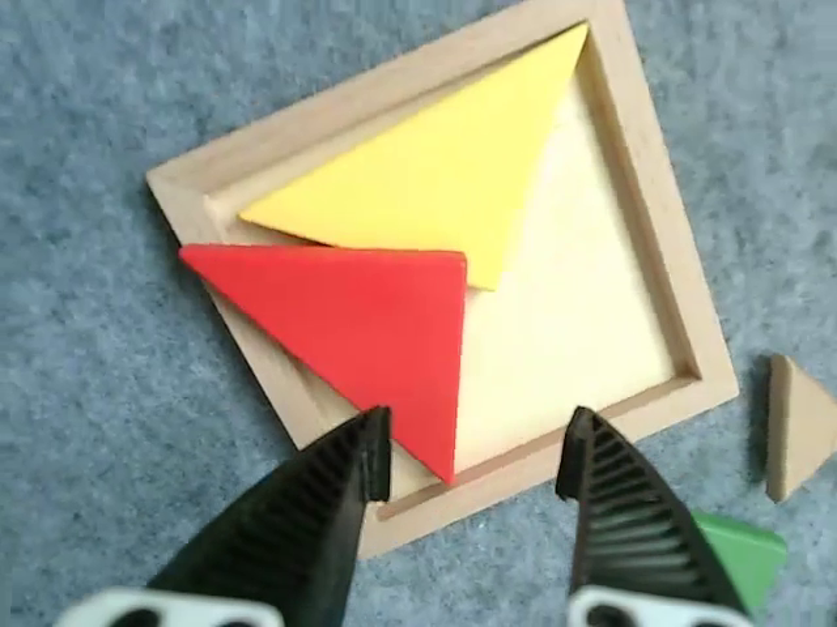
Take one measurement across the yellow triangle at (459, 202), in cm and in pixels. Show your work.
Real span ≈ 4.7 cm
Opposite edges: (409, 114), (501, 275)
Span in the image = sqrt((501 - 409)^2 + (275 - 114)^2) = 185 px
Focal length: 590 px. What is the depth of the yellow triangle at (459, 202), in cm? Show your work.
Depth = focal length * real span / span in the image = 590 * 4.7 / 185 = 15.0 cm
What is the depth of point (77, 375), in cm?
16.1
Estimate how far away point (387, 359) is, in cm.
15.3
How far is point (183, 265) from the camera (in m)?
0.16
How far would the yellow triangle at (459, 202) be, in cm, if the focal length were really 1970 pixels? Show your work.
Depth = focal length * real span / span in the image = 1970 * 4.7 / 185 = 50.0 cm
